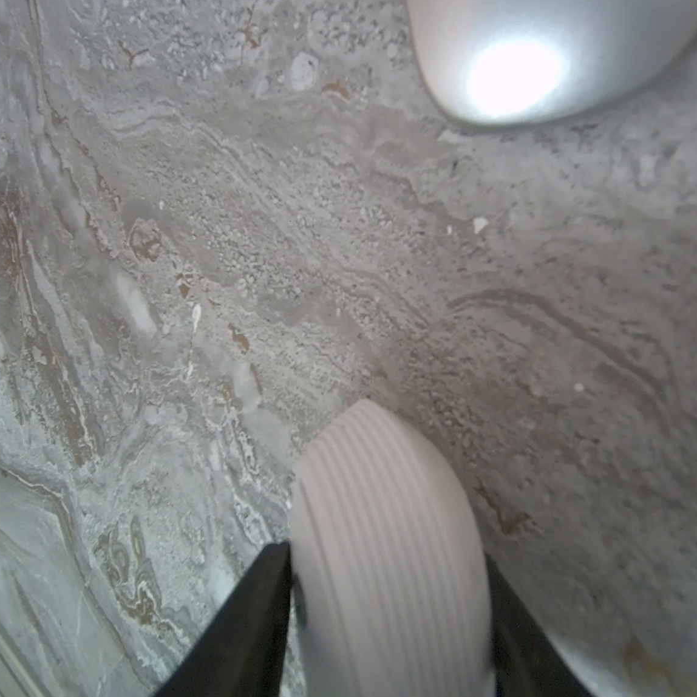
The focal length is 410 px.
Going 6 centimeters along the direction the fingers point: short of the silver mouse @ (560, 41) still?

no

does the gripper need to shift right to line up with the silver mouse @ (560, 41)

yes

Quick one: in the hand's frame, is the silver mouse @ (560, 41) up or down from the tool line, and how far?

9.9 centimeters up

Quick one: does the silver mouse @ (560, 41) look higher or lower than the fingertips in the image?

higher

